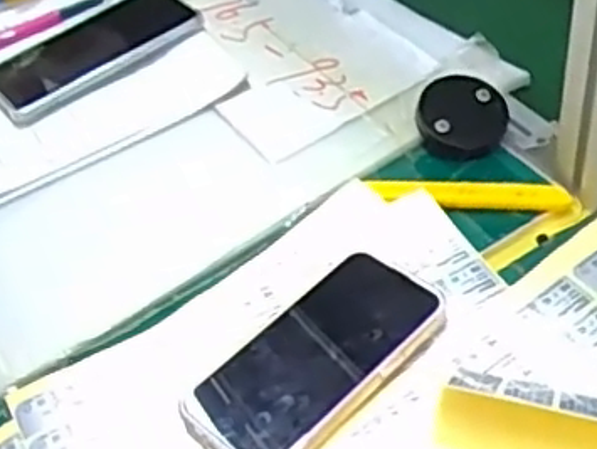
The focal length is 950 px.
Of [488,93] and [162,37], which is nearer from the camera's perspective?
[488,93]

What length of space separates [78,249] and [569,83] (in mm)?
335

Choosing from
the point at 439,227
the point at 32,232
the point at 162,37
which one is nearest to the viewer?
the point at 439,227

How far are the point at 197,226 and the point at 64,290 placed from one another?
9.9 centimetres

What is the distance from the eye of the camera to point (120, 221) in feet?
2.120

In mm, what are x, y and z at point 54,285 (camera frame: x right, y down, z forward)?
(-165, 41, 645)

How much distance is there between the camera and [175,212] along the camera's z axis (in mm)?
647

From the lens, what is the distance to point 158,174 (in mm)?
650

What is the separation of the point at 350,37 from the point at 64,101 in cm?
21.6

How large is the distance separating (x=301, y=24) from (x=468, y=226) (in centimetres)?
25.1

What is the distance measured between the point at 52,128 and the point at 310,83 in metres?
0.186

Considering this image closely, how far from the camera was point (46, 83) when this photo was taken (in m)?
0.720

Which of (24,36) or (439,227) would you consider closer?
(439,227)

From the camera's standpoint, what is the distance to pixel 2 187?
2.151 ft

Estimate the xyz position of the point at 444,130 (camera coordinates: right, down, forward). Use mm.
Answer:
(95, -61, 616)

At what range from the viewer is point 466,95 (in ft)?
2.085

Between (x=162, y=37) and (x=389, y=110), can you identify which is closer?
(x=389, y=110)

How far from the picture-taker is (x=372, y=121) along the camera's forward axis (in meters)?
0.646

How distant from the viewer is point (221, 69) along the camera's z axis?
2.306 ft

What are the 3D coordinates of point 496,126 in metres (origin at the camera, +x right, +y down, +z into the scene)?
(0.132, -0.065, 0.629)

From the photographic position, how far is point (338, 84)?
680mm

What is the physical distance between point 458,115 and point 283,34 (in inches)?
7.20

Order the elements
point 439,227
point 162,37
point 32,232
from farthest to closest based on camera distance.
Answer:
1. point 162,37
2. point 32,232
3. point 439,227
